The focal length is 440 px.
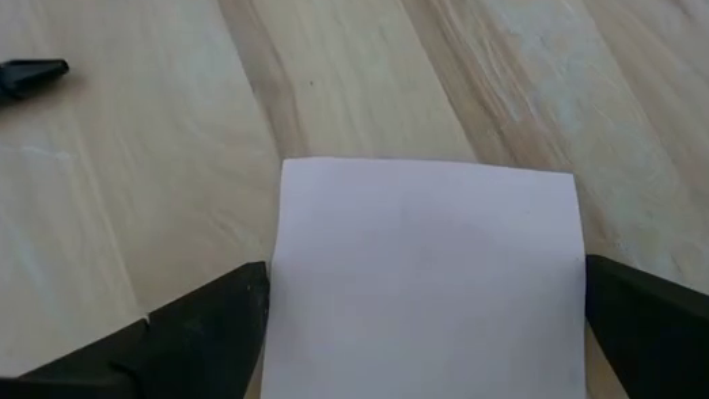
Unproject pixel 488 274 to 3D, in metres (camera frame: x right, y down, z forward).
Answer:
(0.033, 0.019, 0.107)

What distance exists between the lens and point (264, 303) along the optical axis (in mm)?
104

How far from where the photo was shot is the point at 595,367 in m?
0.102

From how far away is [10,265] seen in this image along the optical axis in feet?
0.385

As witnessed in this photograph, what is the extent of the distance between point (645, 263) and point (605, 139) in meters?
0.033

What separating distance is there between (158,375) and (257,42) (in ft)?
0.289

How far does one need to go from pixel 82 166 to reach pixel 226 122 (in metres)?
0.040

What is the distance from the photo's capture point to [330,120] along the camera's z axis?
11.6cm

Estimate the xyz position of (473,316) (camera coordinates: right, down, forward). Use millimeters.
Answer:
(29, 29, 105)

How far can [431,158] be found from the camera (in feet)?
0.370

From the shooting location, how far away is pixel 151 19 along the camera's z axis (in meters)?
0.124

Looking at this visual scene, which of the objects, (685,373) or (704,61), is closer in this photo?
(685,373)

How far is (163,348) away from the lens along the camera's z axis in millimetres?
67

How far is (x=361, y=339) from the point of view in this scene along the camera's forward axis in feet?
0.351

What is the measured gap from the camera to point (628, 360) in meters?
0.085

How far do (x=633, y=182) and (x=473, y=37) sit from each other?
0.185ft

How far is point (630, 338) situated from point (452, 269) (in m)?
0.040

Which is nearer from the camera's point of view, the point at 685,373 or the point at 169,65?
the point at 685,373

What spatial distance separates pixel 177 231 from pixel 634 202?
117mm

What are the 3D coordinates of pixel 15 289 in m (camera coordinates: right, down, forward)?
(-0.086, 0.023, 0.116)
